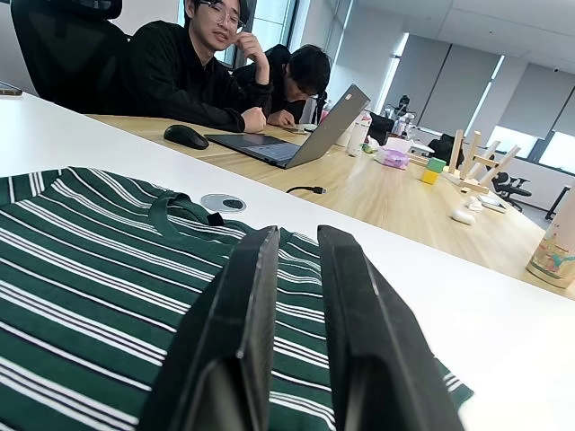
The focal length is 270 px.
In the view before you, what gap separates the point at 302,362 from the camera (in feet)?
0.601

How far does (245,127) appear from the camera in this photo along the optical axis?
103.5cm

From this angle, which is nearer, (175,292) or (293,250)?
(175,292)

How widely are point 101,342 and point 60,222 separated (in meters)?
0.143

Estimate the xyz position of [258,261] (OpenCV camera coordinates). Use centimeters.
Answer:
(-0.9, 0.9, 7.1)

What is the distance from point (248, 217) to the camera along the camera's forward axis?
369mm

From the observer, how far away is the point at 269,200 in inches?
17.56

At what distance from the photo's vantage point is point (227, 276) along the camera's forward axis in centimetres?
6.7

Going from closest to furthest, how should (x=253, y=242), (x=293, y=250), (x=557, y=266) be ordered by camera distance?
(x=253, y=242), (x=293, y=250), (x=557, y=266)

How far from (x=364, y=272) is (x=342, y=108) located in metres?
0.708

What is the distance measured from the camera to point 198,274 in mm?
231

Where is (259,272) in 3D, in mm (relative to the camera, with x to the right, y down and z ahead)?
(-8, 11, 68)

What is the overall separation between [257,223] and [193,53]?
899mm

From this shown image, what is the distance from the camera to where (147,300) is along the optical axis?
193mm

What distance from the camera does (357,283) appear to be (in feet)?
0.211

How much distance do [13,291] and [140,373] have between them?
10.2 centimetres

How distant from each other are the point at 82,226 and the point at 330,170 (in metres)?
0.705

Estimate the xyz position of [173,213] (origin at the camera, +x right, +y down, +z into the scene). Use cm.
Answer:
(-13.1, -1.6, 30.5)

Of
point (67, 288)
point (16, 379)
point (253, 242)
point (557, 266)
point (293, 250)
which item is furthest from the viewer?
point (557, 266)

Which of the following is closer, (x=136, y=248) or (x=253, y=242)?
(x=253, y=242)

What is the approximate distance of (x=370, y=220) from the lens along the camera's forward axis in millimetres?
523

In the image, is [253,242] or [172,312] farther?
[172,312]

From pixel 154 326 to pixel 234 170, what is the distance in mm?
449
